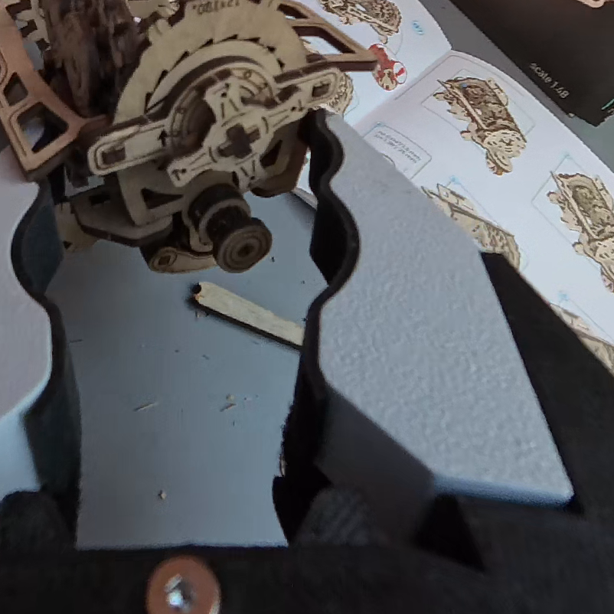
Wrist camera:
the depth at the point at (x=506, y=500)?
7.2 cm
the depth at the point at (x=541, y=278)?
25.5 cm
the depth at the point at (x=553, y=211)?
27.4 cm
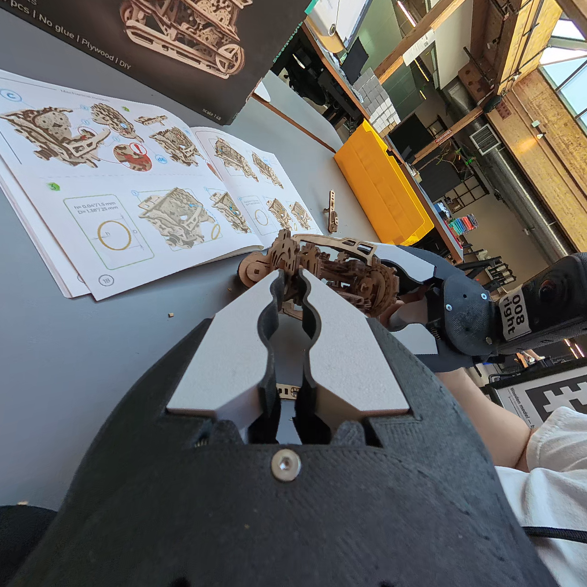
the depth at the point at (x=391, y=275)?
17.6 cm
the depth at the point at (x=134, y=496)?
4.6 cm
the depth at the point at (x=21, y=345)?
10.0 cm
